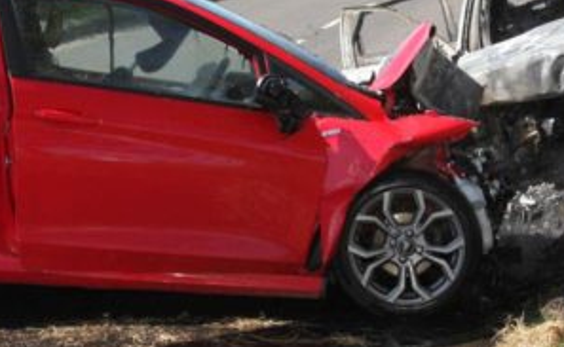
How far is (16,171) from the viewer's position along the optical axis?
507 centimetres

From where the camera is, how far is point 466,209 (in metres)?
5.32

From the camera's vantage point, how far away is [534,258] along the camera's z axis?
20.4 ft

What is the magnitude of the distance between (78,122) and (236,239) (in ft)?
2.84

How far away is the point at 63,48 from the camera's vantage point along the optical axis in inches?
205

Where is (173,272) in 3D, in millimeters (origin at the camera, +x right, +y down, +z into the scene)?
(-479, 436, 5166)

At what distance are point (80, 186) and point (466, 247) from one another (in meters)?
1.75

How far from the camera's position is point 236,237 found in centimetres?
518

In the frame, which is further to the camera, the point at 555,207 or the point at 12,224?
the point at 555,207

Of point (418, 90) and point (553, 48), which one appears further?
point (553, 48)

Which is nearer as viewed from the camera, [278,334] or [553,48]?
[278,334]

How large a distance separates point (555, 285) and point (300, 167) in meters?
1.47

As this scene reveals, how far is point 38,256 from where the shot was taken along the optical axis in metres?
5.12

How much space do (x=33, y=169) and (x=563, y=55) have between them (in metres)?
3.49

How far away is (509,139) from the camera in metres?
7.32

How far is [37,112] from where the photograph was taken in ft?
16.6

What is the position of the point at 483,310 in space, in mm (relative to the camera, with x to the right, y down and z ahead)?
(948, 643, 5553)

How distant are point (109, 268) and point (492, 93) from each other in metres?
2.96

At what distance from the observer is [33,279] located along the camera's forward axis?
5.18 meters

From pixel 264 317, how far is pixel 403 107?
4.16 feet

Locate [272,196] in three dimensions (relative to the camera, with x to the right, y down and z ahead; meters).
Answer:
(-0.04, 0.10, 5.16)
